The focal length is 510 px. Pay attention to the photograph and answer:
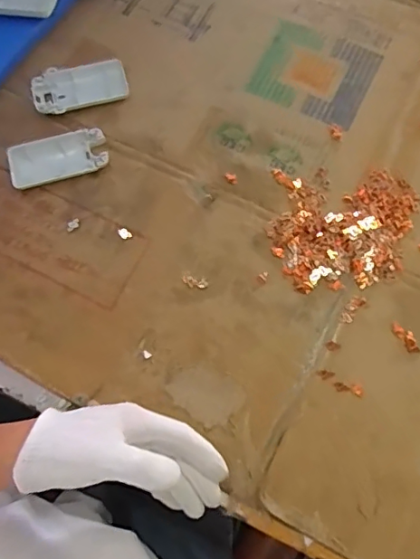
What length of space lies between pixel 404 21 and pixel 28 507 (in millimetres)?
597

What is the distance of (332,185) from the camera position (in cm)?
48.3

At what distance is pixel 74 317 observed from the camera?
0.463 m

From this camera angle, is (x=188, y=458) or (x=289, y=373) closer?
(x=188, y=458)

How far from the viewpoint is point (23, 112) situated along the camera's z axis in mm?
508

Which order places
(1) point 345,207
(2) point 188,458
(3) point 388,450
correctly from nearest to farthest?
(2) point 188,458
(3) point 388,450
(1) point 345,207

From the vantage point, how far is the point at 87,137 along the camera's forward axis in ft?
1.624

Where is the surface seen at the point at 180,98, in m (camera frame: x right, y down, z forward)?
(-0.030, -0.187, 0.508)

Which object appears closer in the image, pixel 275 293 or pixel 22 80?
pixel 275 293

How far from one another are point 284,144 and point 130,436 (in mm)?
303

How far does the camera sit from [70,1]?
0.521m

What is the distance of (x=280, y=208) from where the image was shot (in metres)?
0.481

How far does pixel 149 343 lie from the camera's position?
0.456 m

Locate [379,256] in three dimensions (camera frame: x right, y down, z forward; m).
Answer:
(0.153, -0.023, 0.465)

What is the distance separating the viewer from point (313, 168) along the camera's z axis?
0.491 meters

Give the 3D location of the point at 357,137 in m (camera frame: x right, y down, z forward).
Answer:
(0.145, -0.141, 0.496)

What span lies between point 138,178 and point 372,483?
33.6cm

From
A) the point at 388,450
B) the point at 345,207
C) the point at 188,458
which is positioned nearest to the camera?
the point at 188,458

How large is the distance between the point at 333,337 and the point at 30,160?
1.079 feet

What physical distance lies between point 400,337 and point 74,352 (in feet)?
0.931

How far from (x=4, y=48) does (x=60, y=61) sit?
0.056 meters

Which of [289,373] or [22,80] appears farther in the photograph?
[22,80]

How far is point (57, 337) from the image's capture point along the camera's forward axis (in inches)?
18.16
